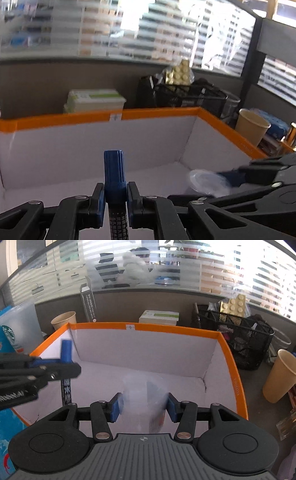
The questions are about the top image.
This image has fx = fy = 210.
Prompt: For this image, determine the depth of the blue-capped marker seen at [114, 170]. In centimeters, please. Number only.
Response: 12.1

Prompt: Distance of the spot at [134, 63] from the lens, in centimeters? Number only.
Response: 41.6

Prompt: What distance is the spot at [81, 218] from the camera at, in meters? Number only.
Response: 0.086

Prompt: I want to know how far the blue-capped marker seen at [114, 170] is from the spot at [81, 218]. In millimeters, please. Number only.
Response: 40

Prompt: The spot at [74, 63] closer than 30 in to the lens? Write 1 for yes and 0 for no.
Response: 1

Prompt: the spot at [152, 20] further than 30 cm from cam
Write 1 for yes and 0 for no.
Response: 1

